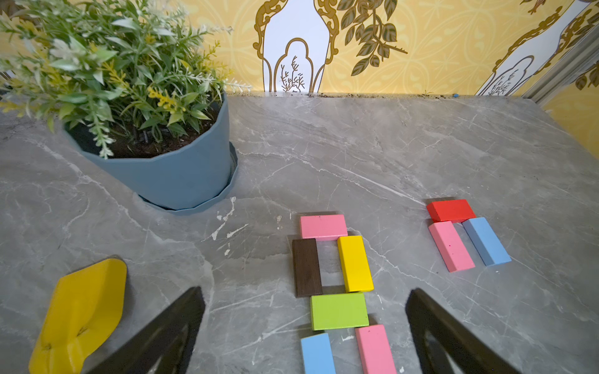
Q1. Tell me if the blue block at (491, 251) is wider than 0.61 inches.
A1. yes

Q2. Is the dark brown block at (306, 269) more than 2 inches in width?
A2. no

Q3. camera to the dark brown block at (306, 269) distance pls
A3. approx. 10 inches

